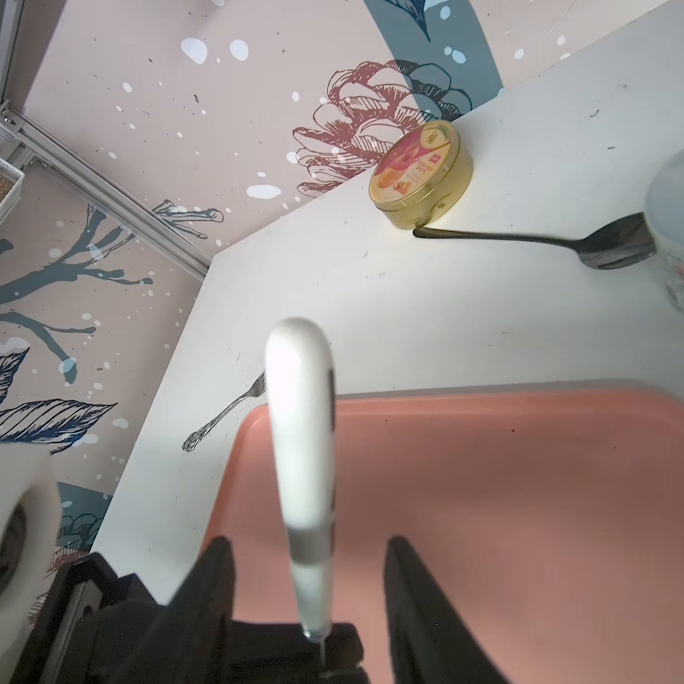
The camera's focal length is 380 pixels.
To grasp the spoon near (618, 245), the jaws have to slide right.
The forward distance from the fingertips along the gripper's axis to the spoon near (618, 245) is 183 millimetres.
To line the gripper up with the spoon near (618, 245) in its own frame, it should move 197 millimetres right and 28 millimetres up.
